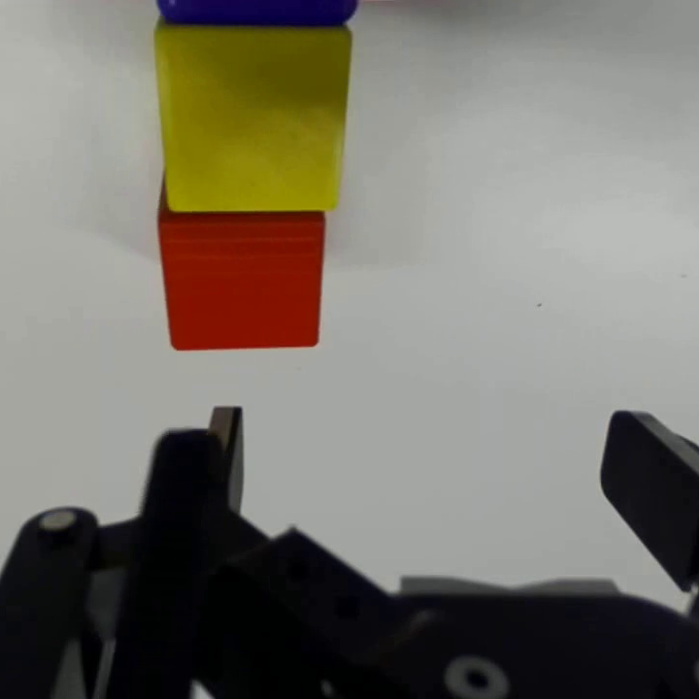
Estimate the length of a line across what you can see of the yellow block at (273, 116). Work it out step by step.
Physical size ≈ 4.9 cm
Endpoints: (160, 116), (345, 116)
Size in the image = 345 − 160 = 185 px
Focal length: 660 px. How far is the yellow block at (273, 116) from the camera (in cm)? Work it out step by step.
Distance = focal length × physical size ÷ size in the image = 660 × 4.9 ÷ 185 = 17.5 cm
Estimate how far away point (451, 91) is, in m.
0.23
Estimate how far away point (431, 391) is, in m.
0.31
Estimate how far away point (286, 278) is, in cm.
20.9
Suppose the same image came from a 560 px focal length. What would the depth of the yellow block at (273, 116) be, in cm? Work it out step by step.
Distance = focal length × physical size ÷ size in the image = 560 × 4.9 ÷ 185 = 14.8 cm
